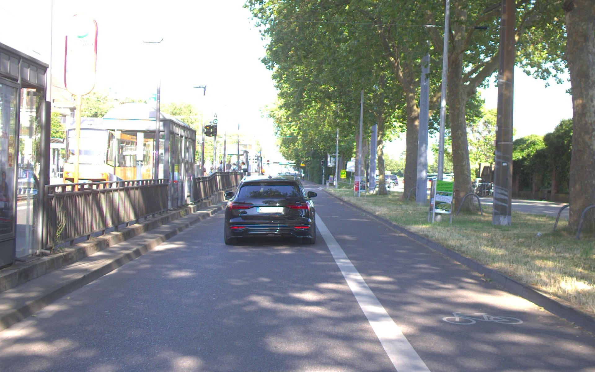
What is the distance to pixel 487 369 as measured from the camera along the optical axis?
809 centimetres

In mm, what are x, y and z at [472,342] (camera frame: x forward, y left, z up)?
(9373, -1561, -1404)

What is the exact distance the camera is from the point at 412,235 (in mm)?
24912

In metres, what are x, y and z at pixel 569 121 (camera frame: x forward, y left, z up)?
(59.36, -15.32, 3.34)

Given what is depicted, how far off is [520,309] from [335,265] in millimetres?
5461

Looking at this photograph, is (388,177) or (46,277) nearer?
(46,277)

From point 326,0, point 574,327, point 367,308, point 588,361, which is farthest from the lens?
point 326,0

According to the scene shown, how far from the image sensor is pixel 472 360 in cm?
851

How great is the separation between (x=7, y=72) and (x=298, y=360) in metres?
5.33

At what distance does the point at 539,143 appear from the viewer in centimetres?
6401

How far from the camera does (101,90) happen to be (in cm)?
1807

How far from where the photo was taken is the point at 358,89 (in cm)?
6738

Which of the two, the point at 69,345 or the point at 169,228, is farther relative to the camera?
the point at 169,228

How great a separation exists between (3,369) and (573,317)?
5774 millimetres

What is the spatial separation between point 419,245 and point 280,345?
12782 millimetres

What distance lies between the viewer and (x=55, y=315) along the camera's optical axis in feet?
36.2

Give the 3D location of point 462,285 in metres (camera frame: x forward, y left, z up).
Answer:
(14.23, -2.23, -1.37)

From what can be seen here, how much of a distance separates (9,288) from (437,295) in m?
5.07

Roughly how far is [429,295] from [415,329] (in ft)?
9.69

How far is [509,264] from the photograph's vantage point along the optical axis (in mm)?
15517

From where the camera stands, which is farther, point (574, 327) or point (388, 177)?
point (388, 177)

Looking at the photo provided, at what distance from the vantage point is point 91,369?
8063mm

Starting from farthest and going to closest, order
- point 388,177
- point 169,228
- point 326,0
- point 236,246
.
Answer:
point 388,177
point 326,0
point 169,228
point 236,246
